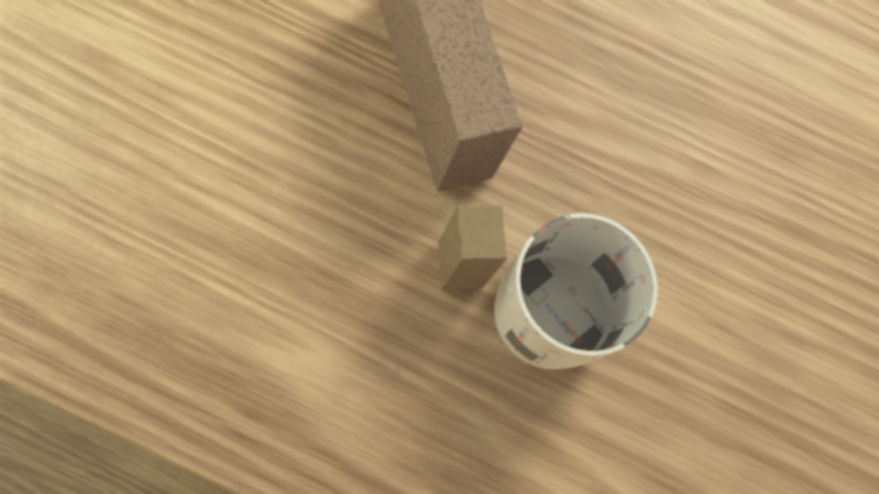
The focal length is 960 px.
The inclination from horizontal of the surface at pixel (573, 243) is 87 deg.
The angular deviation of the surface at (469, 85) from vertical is 90 deg.
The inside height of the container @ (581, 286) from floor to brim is 8cm.
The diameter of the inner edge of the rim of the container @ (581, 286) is 8cm.
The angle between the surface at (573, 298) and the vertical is 90 deg.
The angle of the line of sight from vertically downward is 18 deg.
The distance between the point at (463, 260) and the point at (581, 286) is 12cm.
